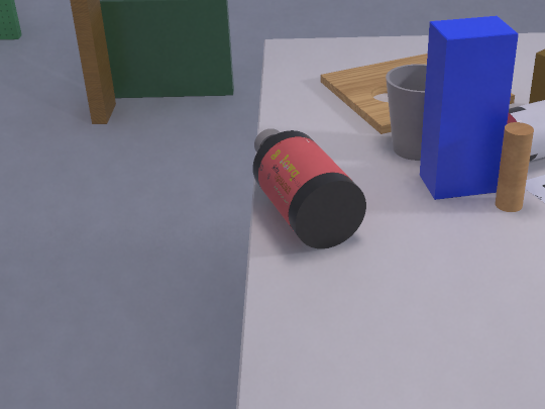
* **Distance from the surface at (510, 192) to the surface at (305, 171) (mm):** 190 millimetres
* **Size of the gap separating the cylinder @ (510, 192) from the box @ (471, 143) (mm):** 9 millimetres
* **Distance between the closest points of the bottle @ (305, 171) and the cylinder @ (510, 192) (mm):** 132 millimetres
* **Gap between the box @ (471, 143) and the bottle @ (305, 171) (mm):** 86 millimetres
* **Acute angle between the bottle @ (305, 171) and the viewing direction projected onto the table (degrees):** 20 degrees
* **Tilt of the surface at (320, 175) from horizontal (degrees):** 5 degrees
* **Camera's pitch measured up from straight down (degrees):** 57 degrees
